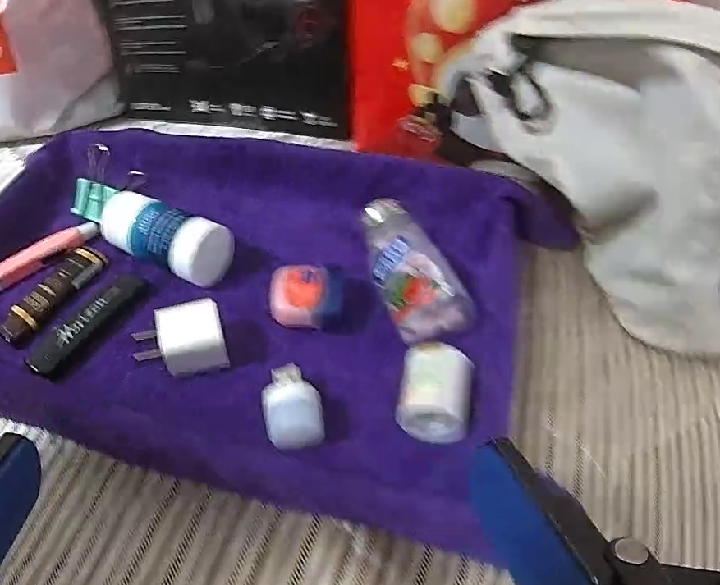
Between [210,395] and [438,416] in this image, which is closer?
[438,416]

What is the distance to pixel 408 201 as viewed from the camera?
1.014ft

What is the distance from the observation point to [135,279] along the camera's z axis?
26.0cm

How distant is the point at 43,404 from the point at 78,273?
0.331 ft

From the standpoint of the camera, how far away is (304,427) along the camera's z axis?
19.9 cm

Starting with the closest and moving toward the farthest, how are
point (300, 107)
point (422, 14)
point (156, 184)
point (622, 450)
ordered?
1. point (622, 450)
2. point (422, 14)
3. point (156, 184)
4. point (300, 107)

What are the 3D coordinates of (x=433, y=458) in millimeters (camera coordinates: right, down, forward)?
(34, 70, 207)

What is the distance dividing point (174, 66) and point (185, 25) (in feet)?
0.134

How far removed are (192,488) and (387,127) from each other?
27.2 cm

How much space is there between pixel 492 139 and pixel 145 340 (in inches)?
10.18

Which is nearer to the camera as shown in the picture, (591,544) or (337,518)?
(591,544)

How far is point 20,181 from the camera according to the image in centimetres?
29.3

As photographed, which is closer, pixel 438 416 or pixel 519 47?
pixel 438 416

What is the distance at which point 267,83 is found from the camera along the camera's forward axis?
365 mm

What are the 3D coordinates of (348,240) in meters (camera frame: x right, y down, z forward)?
(-0.007, -0.031, 0.301)

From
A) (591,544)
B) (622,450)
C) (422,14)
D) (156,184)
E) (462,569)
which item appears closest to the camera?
(591,544)

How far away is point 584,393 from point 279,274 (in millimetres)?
171

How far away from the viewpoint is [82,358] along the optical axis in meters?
0.232

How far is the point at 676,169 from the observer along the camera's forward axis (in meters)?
0.196

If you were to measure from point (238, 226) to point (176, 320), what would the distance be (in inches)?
3.96

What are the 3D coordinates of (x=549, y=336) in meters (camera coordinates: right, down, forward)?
(0.106, 0.024, 0.265)

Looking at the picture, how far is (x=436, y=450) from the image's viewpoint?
21.0 cm

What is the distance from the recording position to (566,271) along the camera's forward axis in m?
0.301
